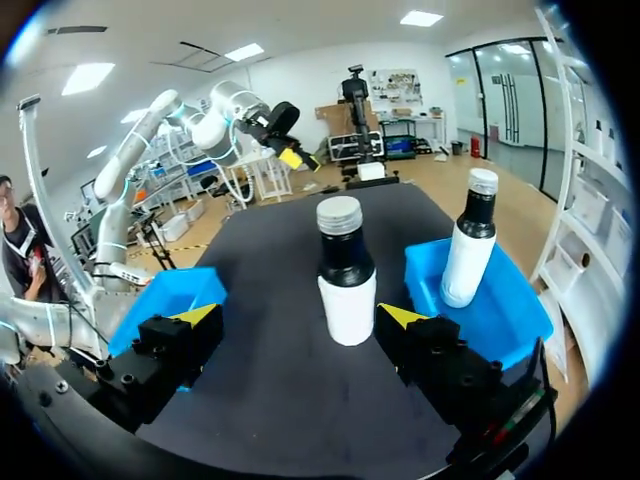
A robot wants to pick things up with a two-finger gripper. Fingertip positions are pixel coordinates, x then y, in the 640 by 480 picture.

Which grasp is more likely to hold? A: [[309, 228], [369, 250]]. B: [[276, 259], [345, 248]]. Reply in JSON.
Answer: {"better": "A", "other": "finger_hits_object"}

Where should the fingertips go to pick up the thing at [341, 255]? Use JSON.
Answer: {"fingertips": [[309, 243], [375, 234]]}

